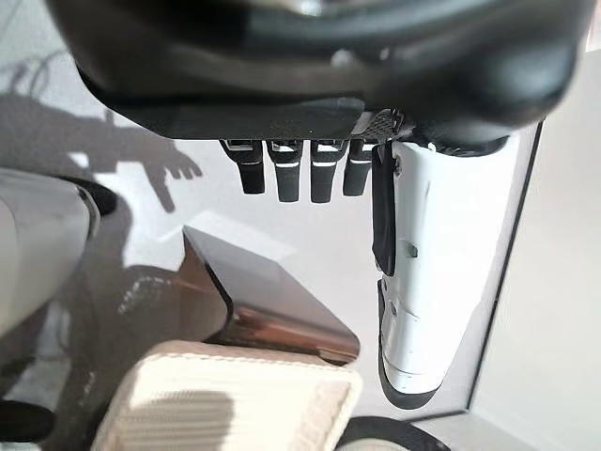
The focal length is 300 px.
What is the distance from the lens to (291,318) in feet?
1.395

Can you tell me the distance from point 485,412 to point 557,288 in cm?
64.4

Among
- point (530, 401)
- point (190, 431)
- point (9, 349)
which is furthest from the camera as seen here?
point (530, 401)

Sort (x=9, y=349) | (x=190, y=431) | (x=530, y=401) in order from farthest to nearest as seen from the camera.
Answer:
(x=530, y=401)
(x=9, y=349)
(x=190, y=431)

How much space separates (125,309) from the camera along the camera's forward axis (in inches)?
23.64

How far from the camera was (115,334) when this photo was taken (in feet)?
1.956

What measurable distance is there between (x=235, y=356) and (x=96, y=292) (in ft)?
1.314

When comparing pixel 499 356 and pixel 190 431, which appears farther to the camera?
pixel 499 356

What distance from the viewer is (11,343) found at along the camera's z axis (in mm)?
512

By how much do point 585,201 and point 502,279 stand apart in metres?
0.497

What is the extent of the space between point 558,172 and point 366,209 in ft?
3.802

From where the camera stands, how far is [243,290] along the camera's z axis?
1.412 feet

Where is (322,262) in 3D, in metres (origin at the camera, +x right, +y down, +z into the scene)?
(0.041, 0.124, 0.873)

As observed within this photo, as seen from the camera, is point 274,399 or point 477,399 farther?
point 477,399

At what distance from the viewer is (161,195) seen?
1.991ft

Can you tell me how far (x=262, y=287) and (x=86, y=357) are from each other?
0.388 meters

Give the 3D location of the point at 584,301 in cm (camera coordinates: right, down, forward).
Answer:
(116.9, 34.6, 127.1)

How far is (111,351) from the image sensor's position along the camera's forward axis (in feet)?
1.956

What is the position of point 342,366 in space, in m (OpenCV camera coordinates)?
(0.052, 0.226, 0.465)

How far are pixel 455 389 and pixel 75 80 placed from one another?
69.68 inches

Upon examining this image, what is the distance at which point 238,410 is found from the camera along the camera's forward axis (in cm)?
39.8

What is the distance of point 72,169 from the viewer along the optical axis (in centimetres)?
52.3

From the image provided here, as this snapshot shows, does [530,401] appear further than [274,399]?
Yes
